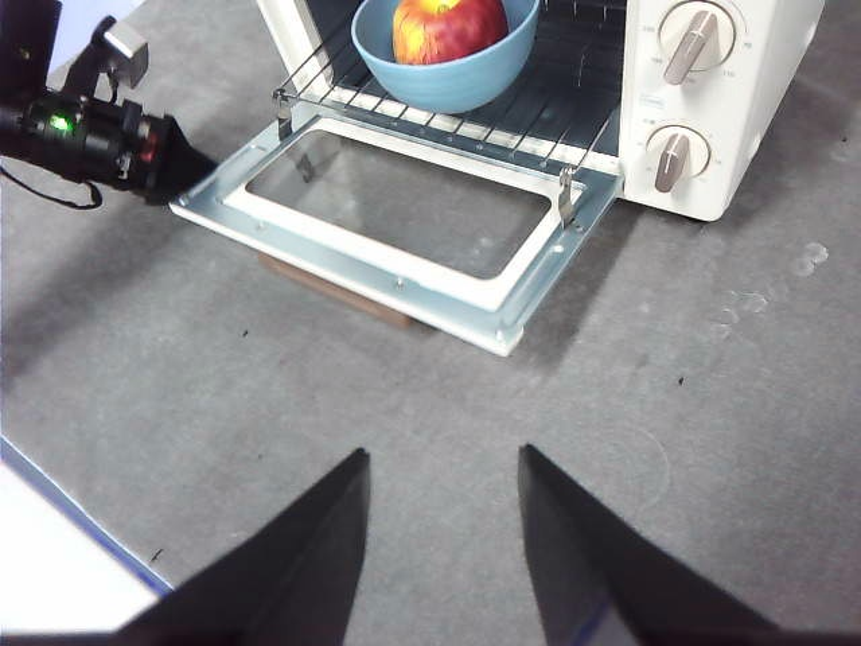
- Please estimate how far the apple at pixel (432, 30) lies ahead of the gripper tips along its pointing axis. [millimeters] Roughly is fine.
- 297 mm along the approach axis.
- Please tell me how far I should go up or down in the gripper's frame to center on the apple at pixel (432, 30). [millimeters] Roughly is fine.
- The gripper's vertical error to the apple at pixel (432, 30), expressed in its own frame, is 102 mm up.
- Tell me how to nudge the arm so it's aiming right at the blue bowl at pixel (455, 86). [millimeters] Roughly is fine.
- Move 8 mm to the right and 71 mm up to align with the blue bowl at pixel (455, 86).
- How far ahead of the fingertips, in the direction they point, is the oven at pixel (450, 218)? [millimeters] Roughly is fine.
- Looks like 370 mm.
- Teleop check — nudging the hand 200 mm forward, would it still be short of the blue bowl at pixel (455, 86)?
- yes
